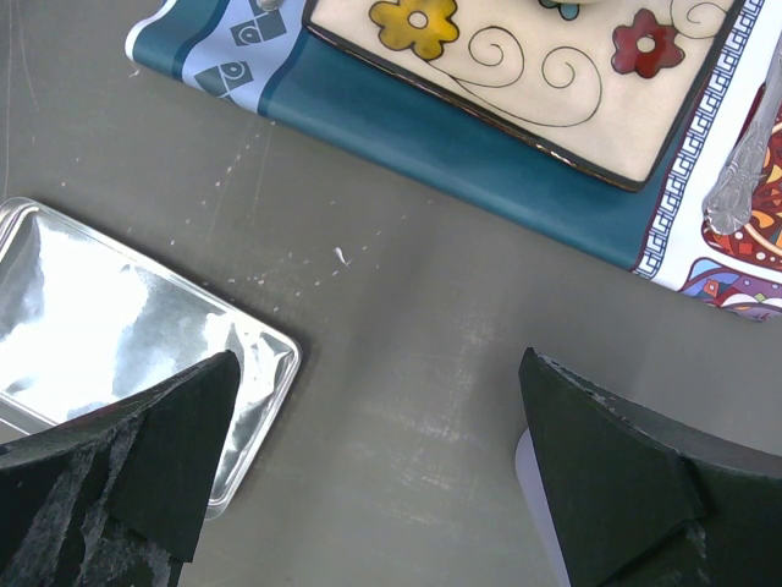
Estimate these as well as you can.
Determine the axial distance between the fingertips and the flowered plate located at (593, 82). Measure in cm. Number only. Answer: 18
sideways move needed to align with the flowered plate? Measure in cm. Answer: 12 to the right
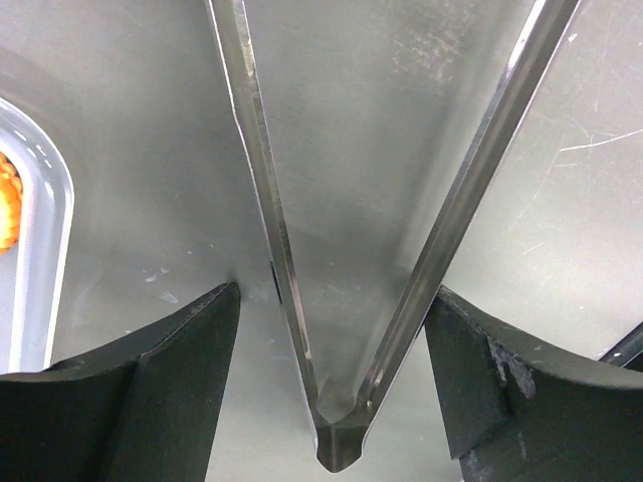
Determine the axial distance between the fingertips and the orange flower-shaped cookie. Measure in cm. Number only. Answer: 1
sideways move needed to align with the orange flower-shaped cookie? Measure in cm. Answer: 10 to the left
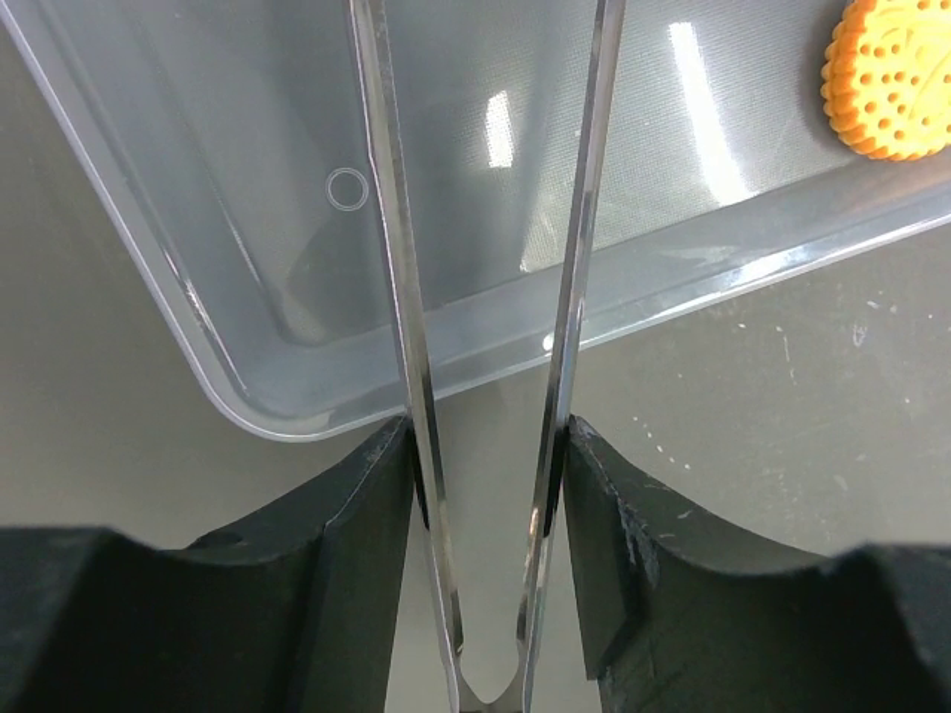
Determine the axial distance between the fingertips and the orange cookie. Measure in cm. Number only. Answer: 7
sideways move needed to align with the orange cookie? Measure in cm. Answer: 10 to the right
